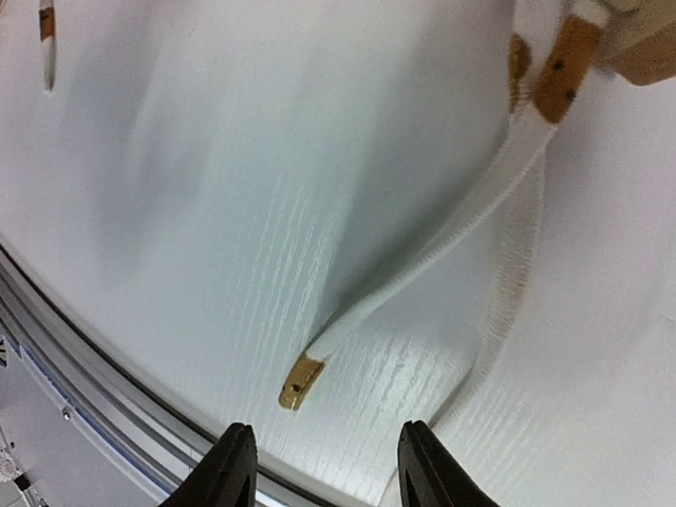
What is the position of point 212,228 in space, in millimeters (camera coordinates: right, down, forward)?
(-49, -11, 145)

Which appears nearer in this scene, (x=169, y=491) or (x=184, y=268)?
(x=184, y=268)

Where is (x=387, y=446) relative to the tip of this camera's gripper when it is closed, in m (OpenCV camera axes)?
(0.024, 0.028, 0.042)

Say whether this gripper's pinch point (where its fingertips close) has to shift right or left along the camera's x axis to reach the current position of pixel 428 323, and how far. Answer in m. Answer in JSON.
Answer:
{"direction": "right", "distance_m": 0.034}

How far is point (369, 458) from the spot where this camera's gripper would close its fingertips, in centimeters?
6.2

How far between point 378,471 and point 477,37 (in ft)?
0.57

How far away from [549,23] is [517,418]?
138 mm

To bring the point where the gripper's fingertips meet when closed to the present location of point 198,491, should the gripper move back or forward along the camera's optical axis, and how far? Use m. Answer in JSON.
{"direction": "back", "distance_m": 0.033}

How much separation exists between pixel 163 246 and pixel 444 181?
12.6 centimetres

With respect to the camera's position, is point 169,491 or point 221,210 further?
point 169,491

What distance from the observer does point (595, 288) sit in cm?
9.7

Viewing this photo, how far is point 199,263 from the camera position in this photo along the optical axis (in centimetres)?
15.1

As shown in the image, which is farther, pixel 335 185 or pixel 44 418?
pixel 44 418

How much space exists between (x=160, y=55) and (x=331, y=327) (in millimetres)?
146

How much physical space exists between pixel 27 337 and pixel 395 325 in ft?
1.02

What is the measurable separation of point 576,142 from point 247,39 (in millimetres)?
124

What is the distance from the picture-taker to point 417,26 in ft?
0.33

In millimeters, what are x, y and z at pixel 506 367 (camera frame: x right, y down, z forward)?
(61, 39, 112)

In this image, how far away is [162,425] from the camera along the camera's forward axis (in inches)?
6.88

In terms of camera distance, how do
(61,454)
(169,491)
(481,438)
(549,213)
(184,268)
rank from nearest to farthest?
(549,213), (481,438), (184,268), (169,491), (61,454)

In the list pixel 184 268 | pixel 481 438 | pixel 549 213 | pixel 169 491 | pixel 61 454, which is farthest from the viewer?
pixel 61 454

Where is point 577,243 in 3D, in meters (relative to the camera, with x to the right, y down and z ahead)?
(0.078, -0.003, 0.097)

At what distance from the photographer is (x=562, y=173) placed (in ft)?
0.31

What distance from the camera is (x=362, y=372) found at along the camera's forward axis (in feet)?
0.43

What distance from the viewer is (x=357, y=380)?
134 mm

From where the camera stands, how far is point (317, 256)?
5.12 inches

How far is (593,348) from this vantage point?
0.10 meters
